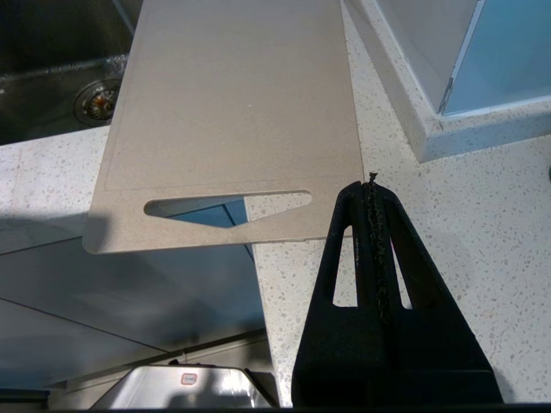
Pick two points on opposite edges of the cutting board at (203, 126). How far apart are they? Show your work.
Real size ≈ 25.4 cm
Endpoints: (111, 126), (356, 126)
Size in pixels = 356 - 111 = 245 px
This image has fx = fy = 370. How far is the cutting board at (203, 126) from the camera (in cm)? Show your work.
Distance from the camera = focal length * real size / size in pixels = 370 * 25.4 / 245 = 38.4 cm
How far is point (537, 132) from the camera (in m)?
0.37
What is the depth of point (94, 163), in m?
0.36
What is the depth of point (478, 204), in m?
0.34
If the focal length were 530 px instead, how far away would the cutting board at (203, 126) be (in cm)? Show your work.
Distance from the camera = focal length * real size / size in pixels = 530 * 25.4 / 245 = 54.9 cm
